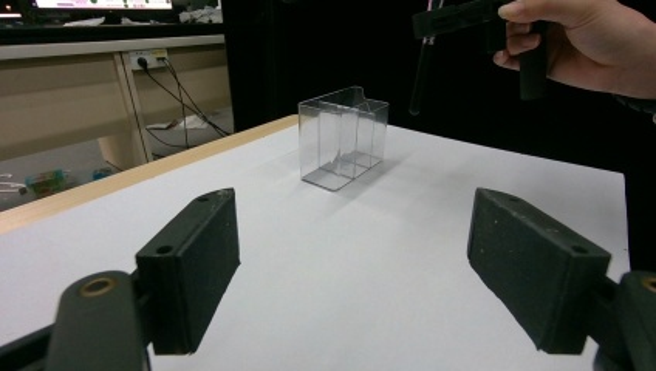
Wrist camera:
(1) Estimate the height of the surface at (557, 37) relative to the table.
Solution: 7.1 inches
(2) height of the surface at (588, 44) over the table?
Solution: 7.0 inches
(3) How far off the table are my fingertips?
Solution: 5.7 inches
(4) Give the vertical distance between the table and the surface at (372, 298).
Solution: 0.0 inches
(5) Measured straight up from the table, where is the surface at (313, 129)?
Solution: 2.9 inches
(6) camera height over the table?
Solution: 8.0 inches
